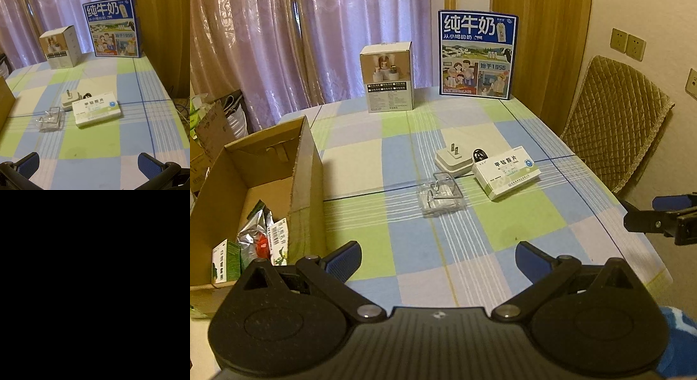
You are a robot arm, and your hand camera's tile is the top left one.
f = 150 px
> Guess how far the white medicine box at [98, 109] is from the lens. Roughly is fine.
Approx. 0.40 meters.
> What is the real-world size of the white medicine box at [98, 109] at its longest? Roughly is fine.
Approx. 0.12 meters.
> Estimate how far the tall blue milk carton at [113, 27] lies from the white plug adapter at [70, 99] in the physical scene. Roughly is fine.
Approx. 0.38 meters.
